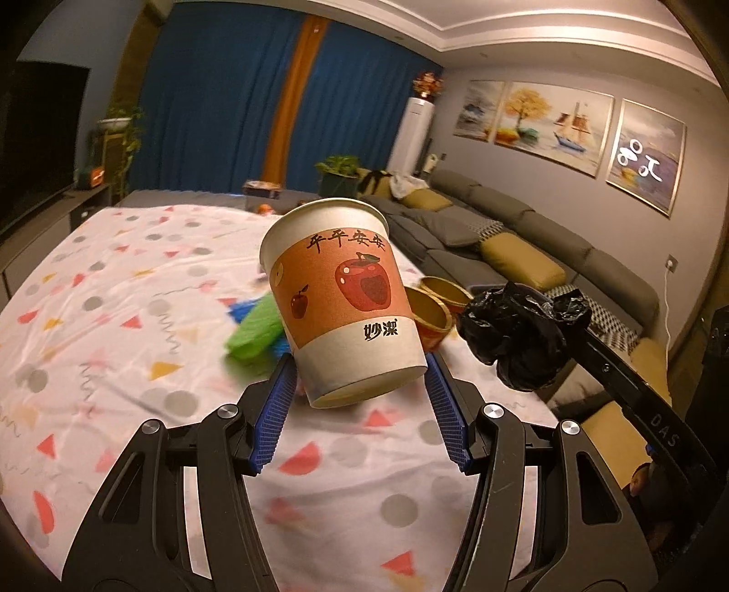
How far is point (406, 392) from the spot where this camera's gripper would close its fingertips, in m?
0.177

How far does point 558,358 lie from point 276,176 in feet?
10.830

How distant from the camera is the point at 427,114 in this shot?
2.862m

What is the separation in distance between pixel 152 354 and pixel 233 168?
313.9 centimetres

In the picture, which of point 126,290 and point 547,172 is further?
point 547,172

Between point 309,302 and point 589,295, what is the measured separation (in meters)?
1.961

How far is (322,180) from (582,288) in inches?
69.88

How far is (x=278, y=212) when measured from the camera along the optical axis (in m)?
1.360

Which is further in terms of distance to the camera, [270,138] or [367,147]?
[367,147]

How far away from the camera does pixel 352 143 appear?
3.090 metres

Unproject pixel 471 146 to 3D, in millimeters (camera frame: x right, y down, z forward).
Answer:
(1205, -1561, 2574)

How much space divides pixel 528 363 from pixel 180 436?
17.8 centimetres

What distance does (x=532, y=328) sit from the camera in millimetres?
141

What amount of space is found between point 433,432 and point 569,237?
1979mm

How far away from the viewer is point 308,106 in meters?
2.641

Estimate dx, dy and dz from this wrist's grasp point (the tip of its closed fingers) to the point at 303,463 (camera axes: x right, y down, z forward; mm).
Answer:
(-45, 101, 53)

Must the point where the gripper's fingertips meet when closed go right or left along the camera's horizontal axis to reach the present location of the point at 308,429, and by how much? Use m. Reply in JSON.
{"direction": "left", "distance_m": 0.045}

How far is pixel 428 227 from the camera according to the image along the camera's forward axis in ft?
6.667

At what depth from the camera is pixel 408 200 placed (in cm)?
261.3

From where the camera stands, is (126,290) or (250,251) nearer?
(126,290)

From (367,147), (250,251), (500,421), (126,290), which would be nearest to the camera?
(500,421)

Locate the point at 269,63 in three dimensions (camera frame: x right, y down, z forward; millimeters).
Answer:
(-1014, -2505, 2172)

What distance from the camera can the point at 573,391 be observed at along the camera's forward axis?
20.57 inches

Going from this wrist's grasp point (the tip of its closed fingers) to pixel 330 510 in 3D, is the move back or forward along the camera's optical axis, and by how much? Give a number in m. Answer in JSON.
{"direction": "forward", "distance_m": 0.023}

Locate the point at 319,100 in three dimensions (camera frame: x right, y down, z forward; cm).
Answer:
(-48.3, -218.9, 265.3)

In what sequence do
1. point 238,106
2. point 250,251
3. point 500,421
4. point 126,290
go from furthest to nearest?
point 238,106, point 250,251, point 126,290, point 500,421

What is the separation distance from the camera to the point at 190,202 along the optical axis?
2358 mm
